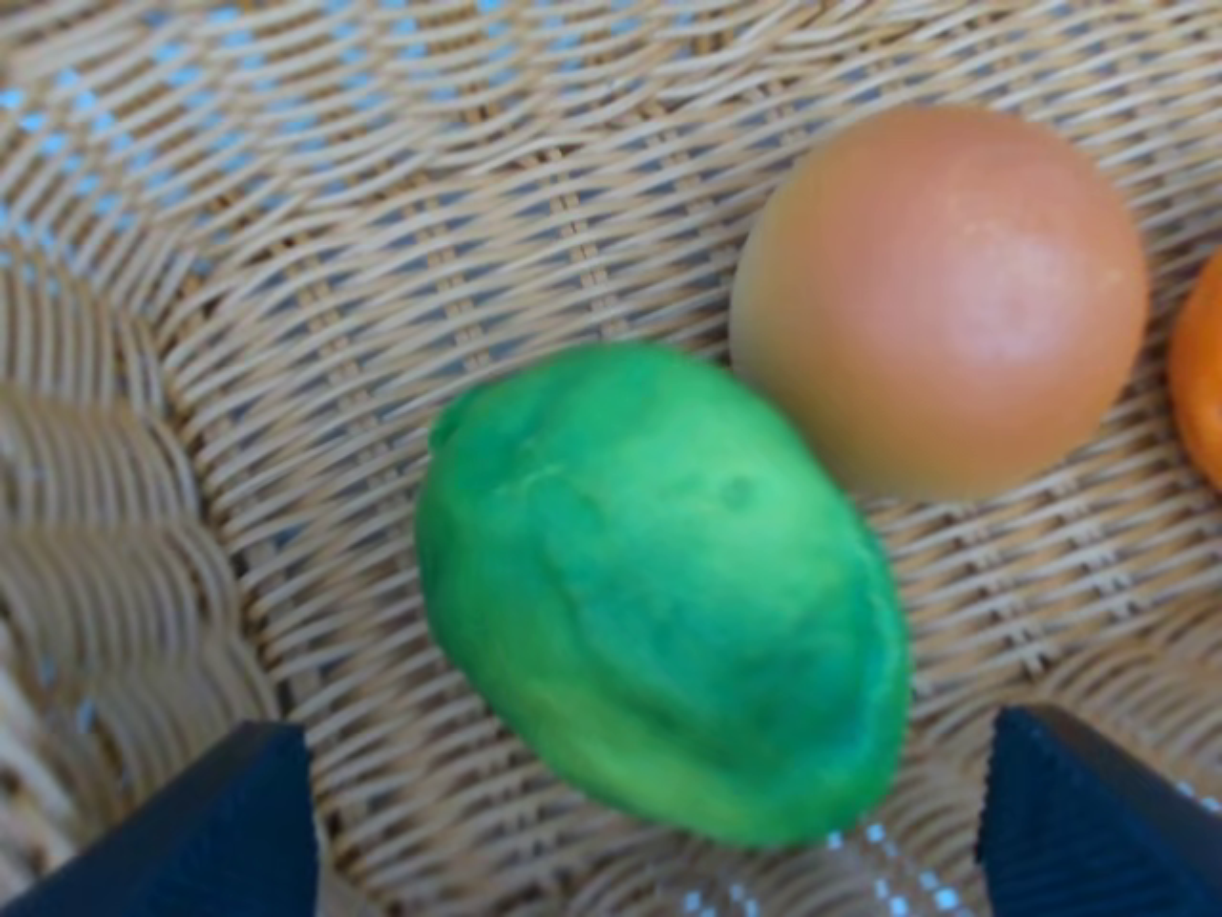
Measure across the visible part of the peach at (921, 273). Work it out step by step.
True span ≈ 6.4 cm
Opposite edges: (808, 155), (1084, 443)
Span in pixels = √((1084 - 808)² + (443 - 155)²) = 399 px
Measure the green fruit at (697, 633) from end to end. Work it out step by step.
True span ≈ 7.8 cm
Opposite edges: (487, 385), (855, 820)
Span in pixels = √((855 - 487)² + (820 - 385)²) = 570 px
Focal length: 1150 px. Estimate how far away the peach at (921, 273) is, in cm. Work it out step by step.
Depth = focal length · true span / span in pixels = 1150 · 6.4 / 399 = 18.4 cm
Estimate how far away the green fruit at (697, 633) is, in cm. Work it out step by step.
Depth = focal length · true span / span in pixels = 1150 · 7.8 / 570 = 15.7 cm
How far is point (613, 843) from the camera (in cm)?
20.2
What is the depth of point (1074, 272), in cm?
17.2
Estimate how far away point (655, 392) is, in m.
0.151
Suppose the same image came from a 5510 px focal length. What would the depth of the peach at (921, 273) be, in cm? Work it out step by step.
Depth = focal length · true span / span in pixels = 5510 · 6.4 / 399 = 88.4 cm
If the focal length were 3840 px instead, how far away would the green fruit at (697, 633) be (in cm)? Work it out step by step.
Depth = focal length · true span / span in pixels = 3840 · 7.8 / 570 = 52.5 cm
